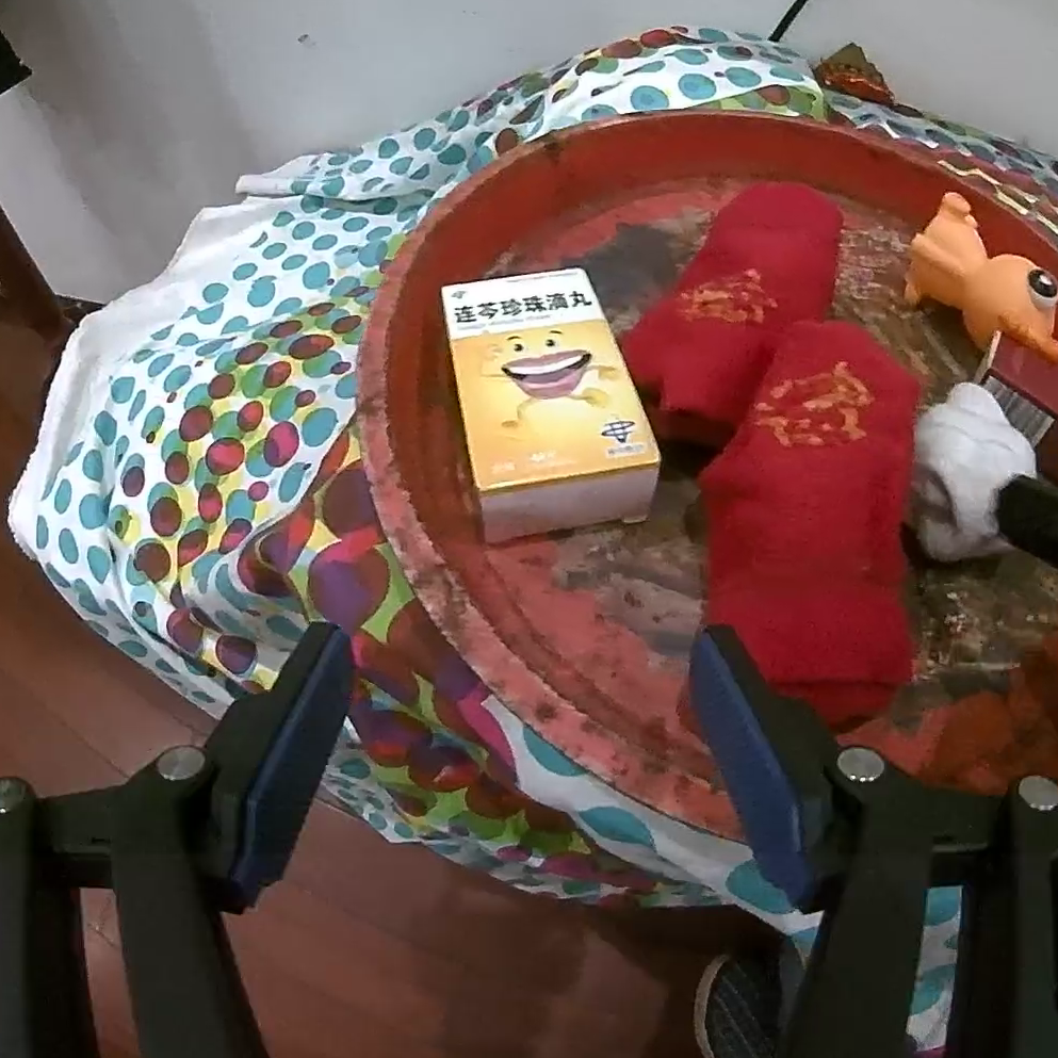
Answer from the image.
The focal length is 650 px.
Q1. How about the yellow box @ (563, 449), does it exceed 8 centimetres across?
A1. no

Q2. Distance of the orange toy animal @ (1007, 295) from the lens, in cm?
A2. roughly 19.7 centimetres

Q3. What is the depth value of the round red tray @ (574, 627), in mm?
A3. roughly 175 millimetres

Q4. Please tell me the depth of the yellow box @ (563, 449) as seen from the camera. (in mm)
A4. roughly 176 millimetres

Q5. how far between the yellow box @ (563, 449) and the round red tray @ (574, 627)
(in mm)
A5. roughly 49 millimetres

